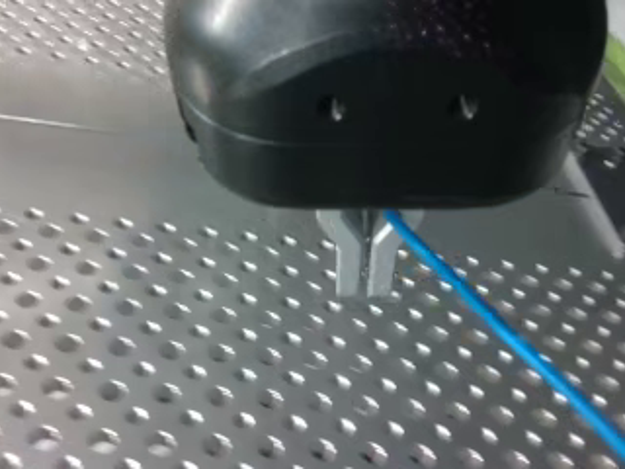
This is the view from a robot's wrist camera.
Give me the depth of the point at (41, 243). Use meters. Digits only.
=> 0.271
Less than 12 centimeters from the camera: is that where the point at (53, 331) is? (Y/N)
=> N
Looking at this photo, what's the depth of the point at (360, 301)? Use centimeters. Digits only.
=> 28.3
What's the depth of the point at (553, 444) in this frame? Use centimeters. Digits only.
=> 24.7
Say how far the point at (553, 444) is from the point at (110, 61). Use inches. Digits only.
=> 13.1
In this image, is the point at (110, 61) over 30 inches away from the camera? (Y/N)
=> N
